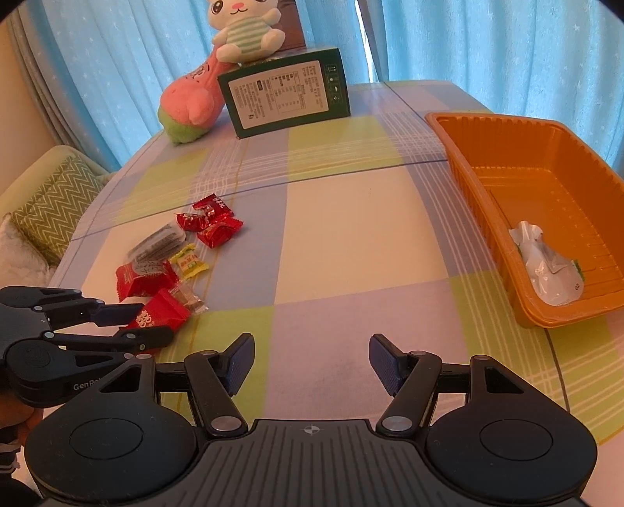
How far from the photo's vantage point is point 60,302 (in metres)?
0.164

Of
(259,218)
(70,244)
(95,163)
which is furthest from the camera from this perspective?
(95,163)

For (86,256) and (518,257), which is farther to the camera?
(86,256)

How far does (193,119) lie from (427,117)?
1.305ft

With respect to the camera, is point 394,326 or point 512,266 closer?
point 512,266

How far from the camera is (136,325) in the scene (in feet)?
0.708

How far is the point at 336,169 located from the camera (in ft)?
1.145

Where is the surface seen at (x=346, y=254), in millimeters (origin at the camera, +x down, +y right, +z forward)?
(-14, 33, 260)

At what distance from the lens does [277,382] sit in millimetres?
197

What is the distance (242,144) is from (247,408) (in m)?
0.418

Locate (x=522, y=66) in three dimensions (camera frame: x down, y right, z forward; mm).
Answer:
(-513, 534, 450)

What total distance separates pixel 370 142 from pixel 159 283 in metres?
0.322

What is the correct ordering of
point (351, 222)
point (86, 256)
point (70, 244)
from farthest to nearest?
point (70, 244)
point (86, 256)
point (351, 222)

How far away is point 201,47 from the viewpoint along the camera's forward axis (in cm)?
64.1

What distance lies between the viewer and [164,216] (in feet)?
1.203

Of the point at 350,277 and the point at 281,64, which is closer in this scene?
the point at 350,277

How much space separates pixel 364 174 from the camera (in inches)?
13.05

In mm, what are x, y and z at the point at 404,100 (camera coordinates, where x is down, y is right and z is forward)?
(-326, 181, 473)

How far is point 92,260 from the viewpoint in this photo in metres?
0.348

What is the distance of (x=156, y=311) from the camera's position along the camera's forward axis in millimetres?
227

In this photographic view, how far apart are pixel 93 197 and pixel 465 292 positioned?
1280 millimetres

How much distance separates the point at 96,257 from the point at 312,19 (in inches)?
27.15

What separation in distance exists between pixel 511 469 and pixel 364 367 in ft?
0.520
